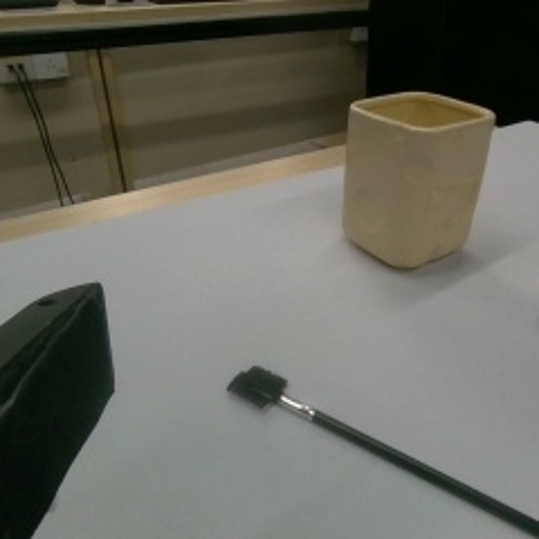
Q1. Which is the more faraway one, the cream square cup at pixel (416, 174) or the thin black brush at pixel (382, 445)?
A1. cream square cup

Q2. Hey, how wide's the cream square cup at pixel (416, 174) (centimetres)? Roughly is fine. Digits only.
A2. 10

Q3. How far is the thin black brush at pixel (382, 445) located from the cream square cup at pixel (416, 174) (centimetres)? Roughly is fine. Digits only.
A3. 17

